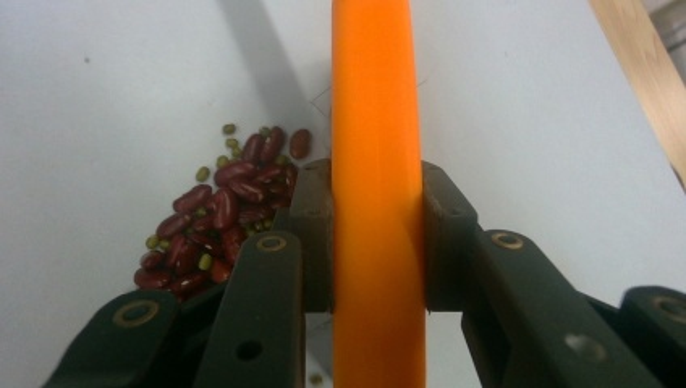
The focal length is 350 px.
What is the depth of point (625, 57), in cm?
26.4
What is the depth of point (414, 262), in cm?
8.0
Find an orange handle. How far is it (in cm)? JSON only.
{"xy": [379, 359], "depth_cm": 7.7}
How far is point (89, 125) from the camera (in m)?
0.128
